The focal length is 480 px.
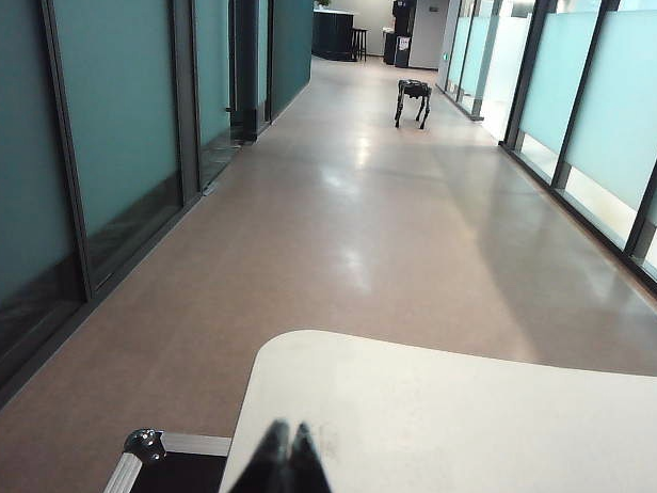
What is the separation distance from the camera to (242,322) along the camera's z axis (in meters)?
1.750

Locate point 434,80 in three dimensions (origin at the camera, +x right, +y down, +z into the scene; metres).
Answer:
(1.696, -2.651, 7.744)

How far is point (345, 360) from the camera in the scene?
0.393 m

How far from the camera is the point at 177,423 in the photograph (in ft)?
4.306

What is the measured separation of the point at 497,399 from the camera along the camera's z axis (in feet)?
1.198

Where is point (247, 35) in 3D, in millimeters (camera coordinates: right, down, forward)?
(-604, -1582, 3672)

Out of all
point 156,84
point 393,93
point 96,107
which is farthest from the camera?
point 393,93

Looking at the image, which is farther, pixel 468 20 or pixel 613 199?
pixel 468 20

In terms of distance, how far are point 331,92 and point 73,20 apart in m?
5.031

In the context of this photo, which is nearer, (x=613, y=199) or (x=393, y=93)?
(x=613, y=199)

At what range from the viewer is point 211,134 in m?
3.054

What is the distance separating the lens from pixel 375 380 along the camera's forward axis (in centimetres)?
37.4

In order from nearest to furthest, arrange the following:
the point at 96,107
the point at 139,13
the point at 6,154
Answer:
the point at 6,154 < the point at 96,107 < the point at 139,13

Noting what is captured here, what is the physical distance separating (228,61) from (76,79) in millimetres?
1833

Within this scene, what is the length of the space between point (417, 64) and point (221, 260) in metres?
6.937

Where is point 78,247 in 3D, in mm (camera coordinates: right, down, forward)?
(-825, 2, 1623)

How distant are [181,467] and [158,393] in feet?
2.950

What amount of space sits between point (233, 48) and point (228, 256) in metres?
1.716

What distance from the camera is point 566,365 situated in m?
1.659

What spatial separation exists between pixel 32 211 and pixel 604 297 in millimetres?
2205

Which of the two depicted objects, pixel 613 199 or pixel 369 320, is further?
pixel 613 199

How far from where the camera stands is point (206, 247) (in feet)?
7.484

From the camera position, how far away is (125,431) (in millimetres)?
1279
